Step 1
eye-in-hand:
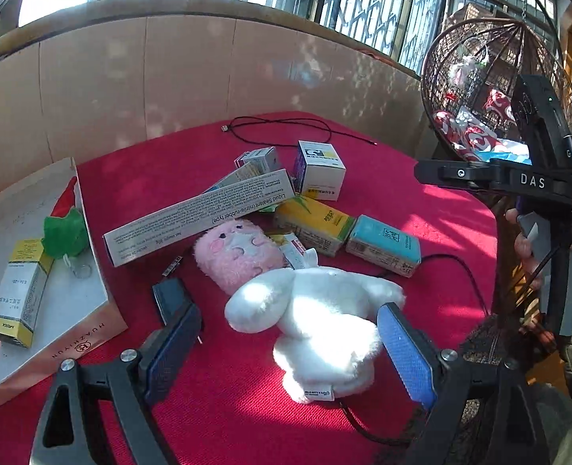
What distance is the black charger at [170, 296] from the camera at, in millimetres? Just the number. 160
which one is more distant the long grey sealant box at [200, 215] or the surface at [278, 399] long grey sealant box at [200, 215]
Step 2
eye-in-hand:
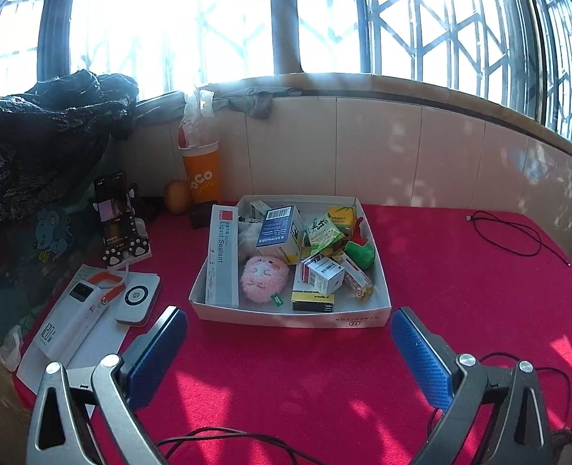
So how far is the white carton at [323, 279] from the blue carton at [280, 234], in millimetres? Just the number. 93
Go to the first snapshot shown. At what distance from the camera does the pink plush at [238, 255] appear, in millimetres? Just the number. 173
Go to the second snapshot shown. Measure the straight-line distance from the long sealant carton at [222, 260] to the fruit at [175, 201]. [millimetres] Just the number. 277
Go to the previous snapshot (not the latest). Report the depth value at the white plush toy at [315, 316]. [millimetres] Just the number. 128
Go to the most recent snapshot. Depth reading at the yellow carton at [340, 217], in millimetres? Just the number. 396
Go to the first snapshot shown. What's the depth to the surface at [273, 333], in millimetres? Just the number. 172
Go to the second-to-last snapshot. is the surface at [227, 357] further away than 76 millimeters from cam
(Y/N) Y
